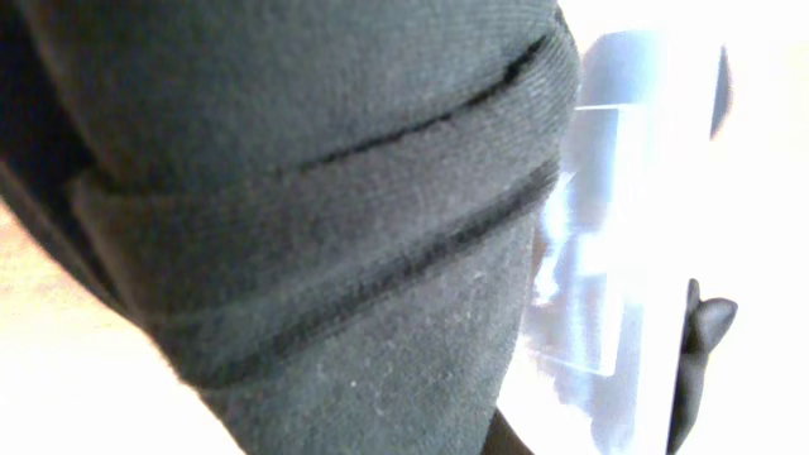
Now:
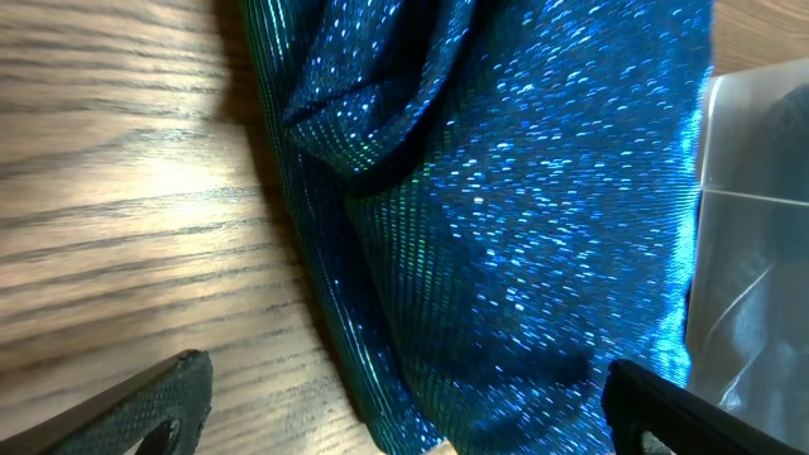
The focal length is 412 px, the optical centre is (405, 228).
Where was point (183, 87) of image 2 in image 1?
out of view
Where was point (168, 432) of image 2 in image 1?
on the gripper
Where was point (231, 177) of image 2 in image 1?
out of view
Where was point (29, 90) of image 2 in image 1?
out of view
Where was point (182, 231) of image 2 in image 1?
out of view
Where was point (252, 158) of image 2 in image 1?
out of view
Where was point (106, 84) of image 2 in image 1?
out of view
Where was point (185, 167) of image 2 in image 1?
out of view
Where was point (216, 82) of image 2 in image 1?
out of view
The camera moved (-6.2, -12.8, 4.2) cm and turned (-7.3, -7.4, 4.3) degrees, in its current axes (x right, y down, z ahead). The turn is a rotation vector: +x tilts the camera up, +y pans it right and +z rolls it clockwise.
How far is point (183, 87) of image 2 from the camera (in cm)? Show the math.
Same point in image 1: out of view, so can't triangulate
Depth by eye ~ 10.4 cm
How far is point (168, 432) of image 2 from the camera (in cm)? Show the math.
Same point in image 1: it moves with the camera, so can't triangulate
Depth by eye ~ 8.3 cm
